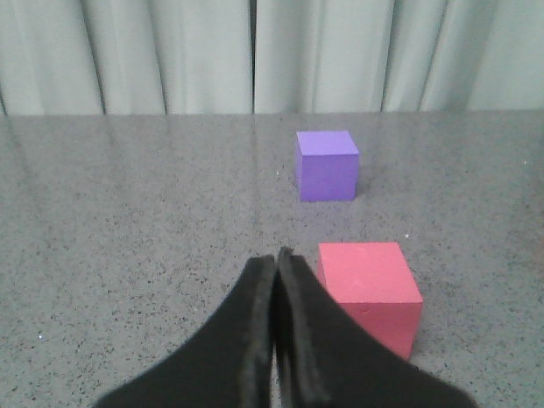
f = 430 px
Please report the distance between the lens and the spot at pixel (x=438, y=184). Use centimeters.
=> 51.5 cm
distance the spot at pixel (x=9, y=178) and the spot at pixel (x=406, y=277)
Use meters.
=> 0.463 m
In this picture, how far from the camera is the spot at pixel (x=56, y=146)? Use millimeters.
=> 582 mm
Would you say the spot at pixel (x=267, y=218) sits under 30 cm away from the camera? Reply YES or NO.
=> NO
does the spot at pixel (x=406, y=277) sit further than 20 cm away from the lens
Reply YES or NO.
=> YES
